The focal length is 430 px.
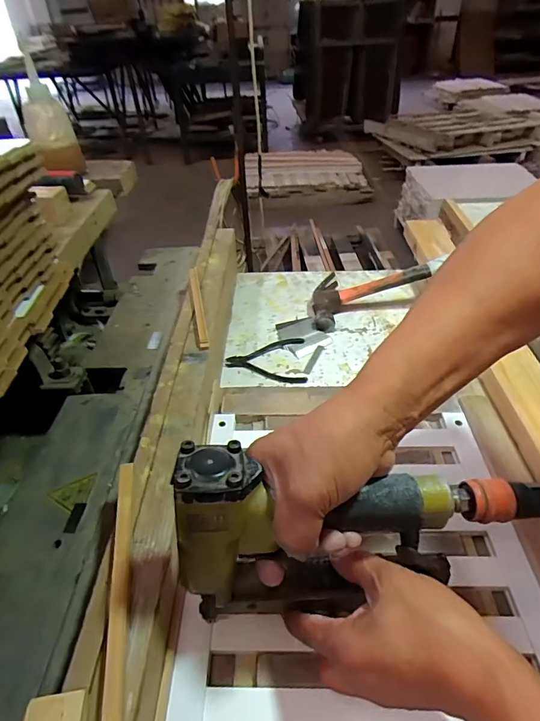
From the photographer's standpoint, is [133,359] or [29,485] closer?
[29,485]

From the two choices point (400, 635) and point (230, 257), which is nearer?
point (400, 635)

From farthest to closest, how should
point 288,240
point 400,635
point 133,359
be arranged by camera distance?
1. point 288,240
2. point 133,359
3. point 400,635

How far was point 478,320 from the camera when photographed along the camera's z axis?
27.0 centimetres

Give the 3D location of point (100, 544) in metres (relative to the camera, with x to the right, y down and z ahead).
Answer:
(-0.138, 0.151, 0.355)

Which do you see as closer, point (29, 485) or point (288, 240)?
point (29, 485)

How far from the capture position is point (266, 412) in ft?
1.620

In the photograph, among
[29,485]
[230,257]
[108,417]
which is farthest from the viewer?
[230,257]

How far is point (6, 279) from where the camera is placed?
0.325 meters

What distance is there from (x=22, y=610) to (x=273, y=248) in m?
2.194

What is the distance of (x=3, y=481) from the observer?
19.57 inches

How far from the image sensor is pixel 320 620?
27.2 cm

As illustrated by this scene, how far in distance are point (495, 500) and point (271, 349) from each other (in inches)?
15.29

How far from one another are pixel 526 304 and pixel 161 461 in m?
0.305

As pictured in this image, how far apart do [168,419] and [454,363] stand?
262 mm

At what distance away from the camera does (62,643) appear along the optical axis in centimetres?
30.2

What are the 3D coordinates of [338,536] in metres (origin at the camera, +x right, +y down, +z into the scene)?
(0.042, 0.106, 0.262)

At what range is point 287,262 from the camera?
2.250 metres

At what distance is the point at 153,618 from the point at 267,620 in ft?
0.287

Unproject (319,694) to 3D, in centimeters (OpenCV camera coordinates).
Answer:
(3.3, 22.5, 29.3)

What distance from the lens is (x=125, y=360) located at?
53.9cm

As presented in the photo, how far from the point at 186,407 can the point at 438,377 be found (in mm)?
248

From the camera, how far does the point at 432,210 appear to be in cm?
225.6
